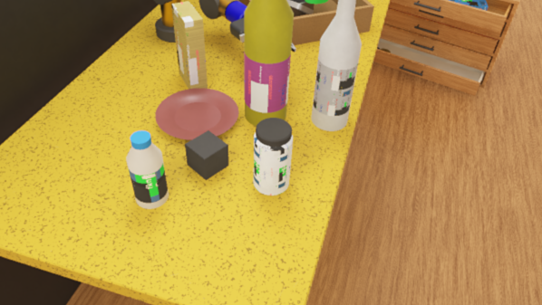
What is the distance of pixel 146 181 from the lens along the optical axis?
0.748 meters

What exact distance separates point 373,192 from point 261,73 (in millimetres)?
958

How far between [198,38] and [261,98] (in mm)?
184

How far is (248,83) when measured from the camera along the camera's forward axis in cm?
89.6

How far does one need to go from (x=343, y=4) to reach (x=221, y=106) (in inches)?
13.41

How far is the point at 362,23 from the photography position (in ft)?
4.026

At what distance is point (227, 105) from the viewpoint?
3.226 ft

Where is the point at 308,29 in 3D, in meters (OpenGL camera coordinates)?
(0.095, 0.313, -1.172)

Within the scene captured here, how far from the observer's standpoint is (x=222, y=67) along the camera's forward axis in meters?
1.104

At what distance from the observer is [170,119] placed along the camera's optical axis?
94.9 cm

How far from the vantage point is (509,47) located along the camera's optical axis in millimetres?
2467

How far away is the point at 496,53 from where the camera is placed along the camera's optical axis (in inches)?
80.89

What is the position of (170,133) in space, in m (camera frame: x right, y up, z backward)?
(-0.193, 0.037, -0.910)

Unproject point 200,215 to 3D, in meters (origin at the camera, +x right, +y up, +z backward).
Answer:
(-0.116, -0.105, -0.787)

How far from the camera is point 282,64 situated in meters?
0.857
